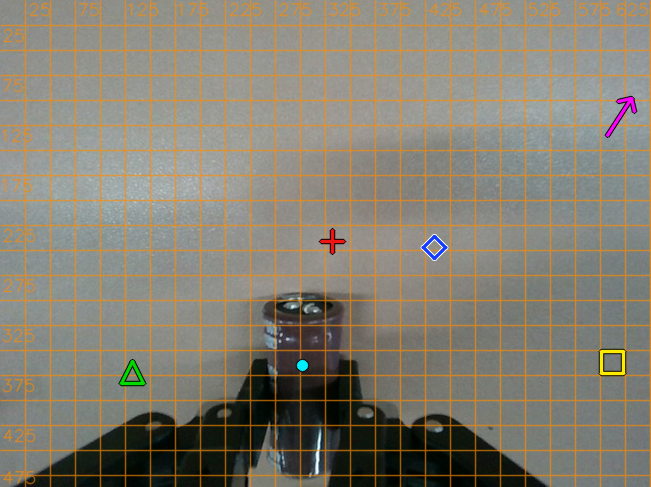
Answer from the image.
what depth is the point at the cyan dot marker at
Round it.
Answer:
about 0.13 m
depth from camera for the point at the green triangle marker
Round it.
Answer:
about 0.17 m
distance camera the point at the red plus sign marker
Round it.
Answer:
about 0.16 m
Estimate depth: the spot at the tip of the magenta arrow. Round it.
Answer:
about 0.14 m
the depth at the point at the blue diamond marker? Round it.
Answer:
about 0.15 m
